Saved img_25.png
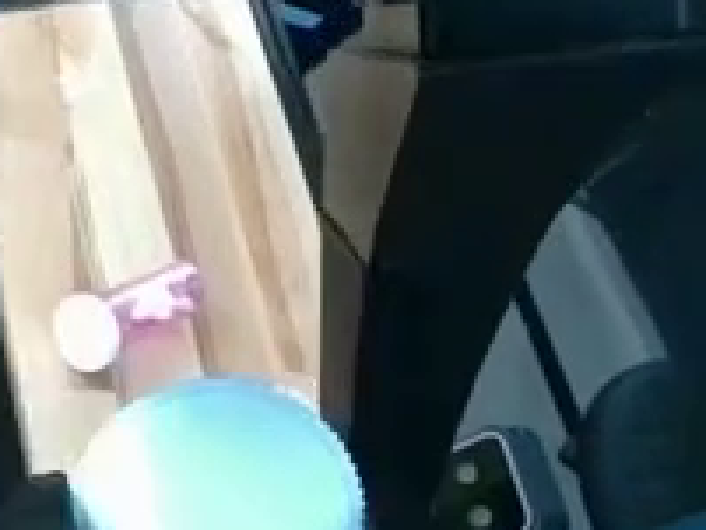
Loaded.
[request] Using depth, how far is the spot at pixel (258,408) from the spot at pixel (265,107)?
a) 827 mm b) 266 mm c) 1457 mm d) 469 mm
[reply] d) 469 mm
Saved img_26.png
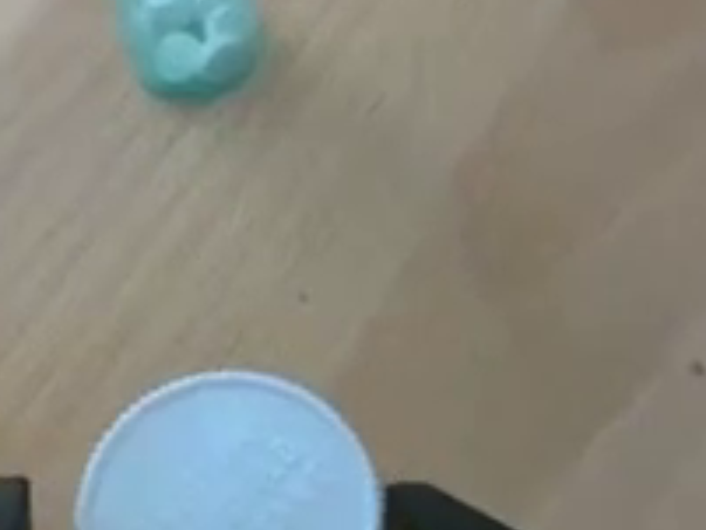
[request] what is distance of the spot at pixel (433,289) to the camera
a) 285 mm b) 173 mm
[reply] b) 173 mm
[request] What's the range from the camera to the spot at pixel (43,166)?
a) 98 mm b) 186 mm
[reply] b) 186 mm
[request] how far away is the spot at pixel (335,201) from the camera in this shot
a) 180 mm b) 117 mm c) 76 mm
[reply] a) 180 mm
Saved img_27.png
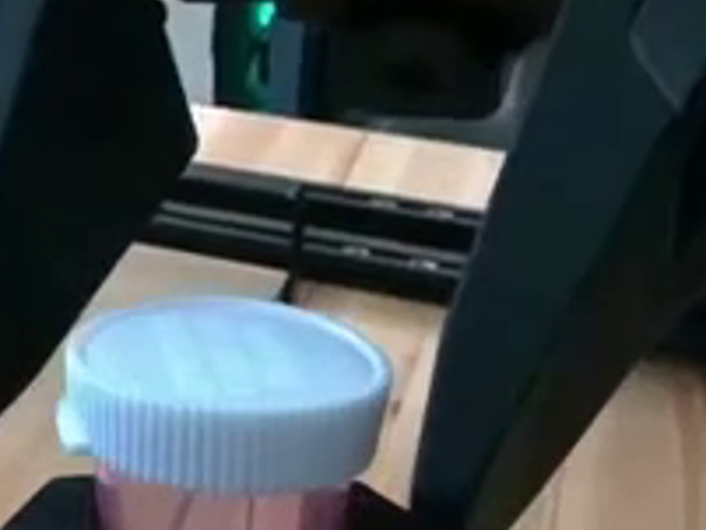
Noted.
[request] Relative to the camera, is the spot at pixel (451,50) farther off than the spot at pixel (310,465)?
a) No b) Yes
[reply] b) Yes
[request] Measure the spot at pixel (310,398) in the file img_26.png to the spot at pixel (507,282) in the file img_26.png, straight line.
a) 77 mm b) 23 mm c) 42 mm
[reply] a) 77 mm
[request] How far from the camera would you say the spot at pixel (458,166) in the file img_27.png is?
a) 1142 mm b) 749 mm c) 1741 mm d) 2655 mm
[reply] b) 749 mm
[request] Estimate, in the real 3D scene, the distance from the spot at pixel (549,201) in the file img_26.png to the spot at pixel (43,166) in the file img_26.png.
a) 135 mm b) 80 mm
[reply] b) 80 mm
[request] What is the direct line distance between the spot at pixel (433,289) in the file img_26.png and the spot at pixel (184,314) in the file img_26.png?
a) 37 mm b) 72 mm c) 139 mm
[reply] a) 37 mm
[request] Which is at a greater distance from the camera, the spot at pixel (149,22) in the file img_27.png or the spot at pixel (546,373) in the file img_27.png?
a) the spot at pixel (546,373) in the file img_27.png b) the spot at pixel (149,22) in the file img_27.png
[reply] b) the spot at pixel (149,22) in the file img_27.png
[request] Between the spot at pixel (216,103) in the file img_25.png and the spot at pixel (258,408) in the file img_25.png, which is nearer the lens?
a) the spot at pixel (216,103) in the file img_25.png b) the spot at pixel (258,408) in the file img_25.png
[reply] b) the spot at pixel (258,408) in the file img_25.png
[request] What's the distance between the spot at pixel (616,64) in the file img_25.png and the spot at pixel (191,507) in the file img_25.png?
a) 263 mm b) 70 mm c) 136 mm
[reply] b) 70 mm
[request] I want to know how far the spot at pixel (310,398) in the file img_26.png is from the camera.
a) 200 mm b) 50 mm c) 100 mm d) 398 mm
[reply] c) 100 mm
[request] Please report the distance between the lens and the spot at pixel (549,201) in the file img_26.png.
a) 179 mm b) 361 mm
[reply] a) 179 mm
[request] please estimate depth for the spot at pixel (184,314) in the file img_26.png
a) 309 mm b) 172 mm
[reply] b) 172 mm
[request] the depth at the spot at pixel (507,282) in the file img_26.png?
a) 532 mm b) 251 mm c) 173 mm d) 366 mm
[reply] c) 173 mm
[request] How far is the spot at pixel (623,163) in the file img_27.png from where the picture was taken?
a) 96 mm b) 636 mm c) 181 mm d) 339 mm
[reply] a) 96 mm
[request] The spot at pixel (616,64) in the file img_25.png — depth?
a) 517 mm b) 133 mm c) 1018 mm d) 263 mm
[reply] b) 133 mm
